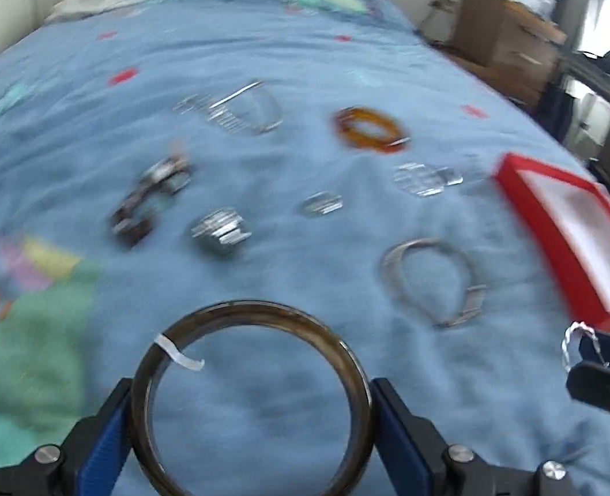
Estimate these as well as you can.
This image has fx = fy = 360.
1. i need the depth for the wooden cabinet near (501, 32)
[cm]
About 133cm
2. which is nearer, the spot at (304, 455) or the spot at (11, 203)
The spot at (304, 455)
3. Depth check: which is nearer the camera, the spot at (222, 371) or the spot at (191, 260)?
The spot at (222, 371)
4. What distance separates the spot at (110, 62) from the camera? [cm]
About 44cm
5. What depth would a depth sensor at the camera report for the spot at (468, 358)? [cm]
About 19cm
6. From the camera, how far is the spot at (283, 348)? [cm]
About 18cm
